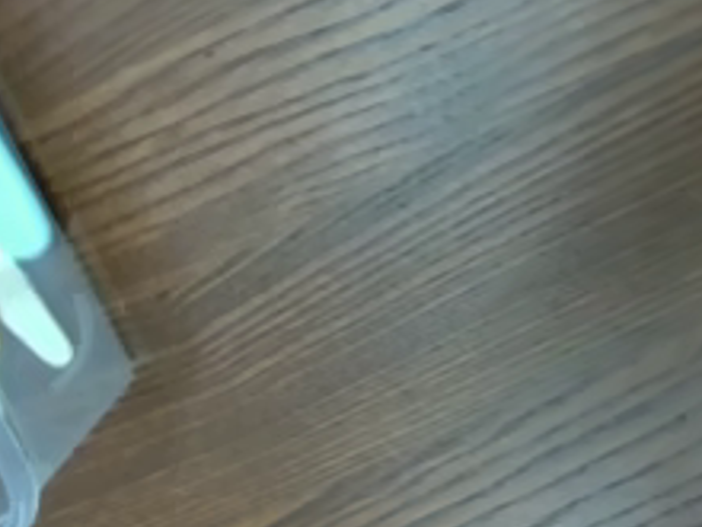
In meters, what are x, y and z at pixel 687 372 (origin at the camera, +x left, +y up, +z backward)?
(-0.116, -0.037, -0.344)

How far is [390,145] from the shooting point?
0.346m

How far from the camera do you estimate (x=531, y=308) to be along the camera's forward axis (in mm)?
350

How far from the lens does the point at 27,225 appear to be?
0.371 metres

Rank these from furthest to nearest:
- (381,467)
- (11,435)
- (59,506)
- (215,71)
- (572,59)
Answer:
1. (59,506)
2. (381,467)
3. (215,71)
4. (572,59)
5. (11,435)

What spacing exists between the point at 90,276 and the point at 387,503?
5.31 inches

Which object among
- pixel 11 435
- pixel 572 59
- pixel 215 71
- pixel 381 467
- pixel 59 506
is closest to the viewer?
pixel 11 435

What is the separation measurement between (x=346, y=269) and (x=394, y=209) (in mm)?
28

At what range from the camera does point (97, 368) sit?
0.382 metres

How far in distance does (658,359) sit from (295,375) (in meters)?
0.129

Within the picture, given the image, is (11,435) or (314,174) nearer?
(11,435)

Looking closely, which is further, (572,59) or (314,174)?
(314,174)

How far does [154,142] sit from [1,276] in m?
0.073

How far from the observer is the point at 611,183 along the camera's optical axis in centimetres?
33.3

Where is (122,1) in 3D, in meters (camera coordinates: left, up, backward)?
(0.074, 0.087, -0.353)

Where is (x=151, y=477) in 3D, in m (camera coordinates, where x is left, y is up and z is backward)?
(0.073, -0.080, -0.402)

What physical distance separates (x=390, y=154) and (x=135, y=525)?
0.177 m

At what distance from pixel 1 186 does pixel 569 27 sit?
0.199m

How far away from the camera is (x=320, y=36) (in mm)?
342

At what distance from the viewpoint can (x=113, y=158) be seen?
1.212 feet

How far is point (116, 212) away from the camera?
0.375m

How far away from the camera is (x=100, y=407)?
37.8 cm
